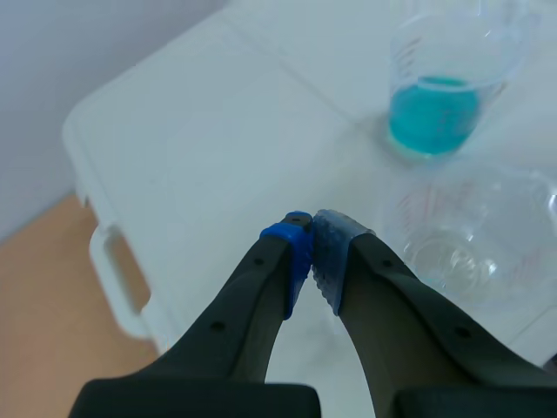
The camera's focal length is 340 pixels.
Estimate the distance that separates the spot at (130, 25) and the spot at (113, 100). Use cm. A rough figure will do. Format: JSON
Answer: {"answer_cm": 21}
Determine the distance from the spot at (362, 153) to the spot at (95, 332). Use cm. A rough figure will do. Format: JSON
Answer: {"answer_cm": 49}
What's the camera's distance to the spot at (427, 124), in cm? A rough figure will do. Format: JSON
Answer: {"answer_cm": 28}
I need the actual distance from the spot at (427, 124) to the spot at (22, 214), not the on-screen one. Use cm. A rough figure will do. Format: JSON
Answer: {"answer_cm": 73}
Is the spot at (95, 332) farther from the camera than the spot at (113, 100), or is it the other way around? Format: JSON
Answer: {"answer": "spot at (95, 332)"}
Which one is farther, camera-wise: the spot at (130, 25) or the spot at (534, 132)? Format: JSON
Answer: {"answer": "spot at (130, 25)"}
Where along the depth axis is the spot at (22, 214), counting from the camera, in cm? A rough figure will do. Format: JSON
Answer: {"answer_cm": 66}
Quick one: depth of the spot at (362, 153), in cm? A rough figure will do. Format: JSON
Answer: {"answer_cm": 33}
